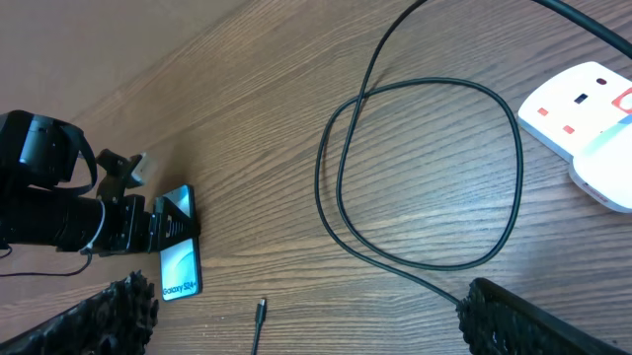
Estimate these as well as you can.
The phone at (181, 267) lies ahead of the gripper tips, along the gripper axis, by 0.278 meters.
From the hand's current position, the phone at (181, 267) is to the left.
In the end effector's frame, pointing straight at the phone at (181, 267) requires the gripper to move down.
